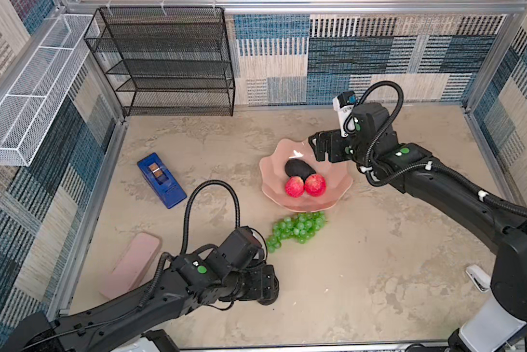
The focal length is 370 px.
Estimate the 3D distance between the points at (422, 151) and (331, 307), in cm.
43.4
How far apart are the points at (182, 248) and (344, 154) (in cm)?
37.1
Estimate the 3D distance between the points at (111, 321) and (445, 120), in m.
1.095
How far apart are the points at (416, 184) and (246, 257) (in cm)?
32.2
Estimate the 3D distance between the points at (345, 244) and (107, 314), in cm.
59.2
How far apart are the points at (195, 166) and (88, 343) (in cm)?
66.9
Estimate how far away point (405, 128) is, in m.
1.200
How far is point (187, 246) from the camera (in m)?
0.682
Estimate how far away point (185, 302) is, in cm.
55.4
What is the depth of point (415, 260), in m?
0.901
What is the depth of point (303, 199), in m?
1.003
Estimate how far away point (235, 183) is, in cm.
105.0
